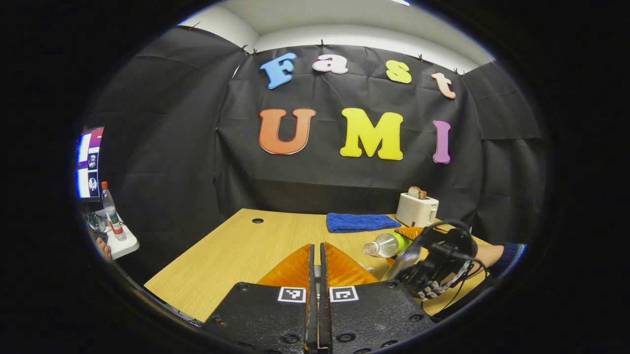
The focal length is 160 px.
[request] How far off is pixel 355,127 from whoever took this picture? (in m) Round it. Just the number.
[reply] 0.75
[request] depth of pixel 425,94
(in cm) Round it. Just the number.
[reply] 68
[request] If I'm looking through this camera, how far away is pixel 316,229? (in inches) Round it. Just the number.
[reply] 24
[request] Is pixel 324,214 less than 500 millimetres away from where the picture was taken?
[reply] no
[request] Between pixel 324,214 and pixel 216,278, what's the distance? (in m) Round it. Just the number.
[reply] 0.61
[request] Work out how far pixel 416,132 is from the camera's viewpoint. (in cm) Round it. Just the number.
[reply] 71
